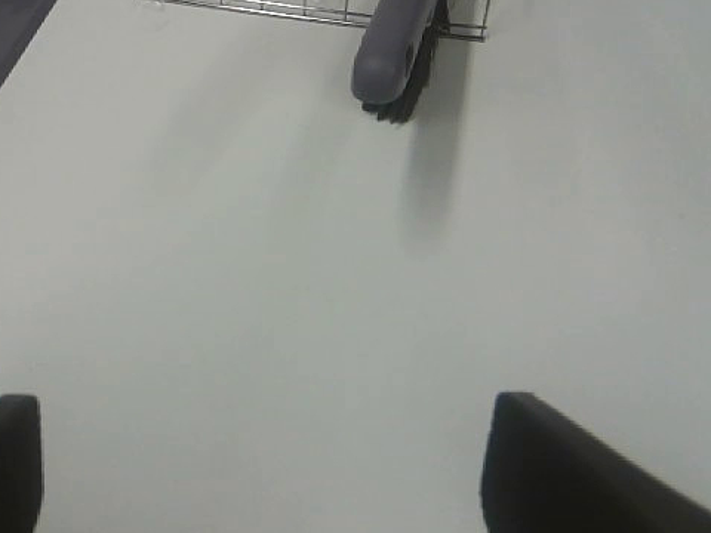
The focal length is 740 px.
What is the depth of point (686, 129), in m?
0.52
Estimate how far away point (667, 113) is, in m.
0.53
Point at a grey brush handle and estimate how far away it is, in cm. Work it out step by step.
Location: (405, 11)
Edge pixels: (380, 0), (429, 20)
Apparent size = √((429 - 380)² + (20 - 0)²) = 53 px
Physical size ≈ 3.0 cm
Depth = focal length × physical size / apparent size = 740 × 3.0 / 53 = 41.9 cm
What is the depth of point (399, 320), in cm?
42.2
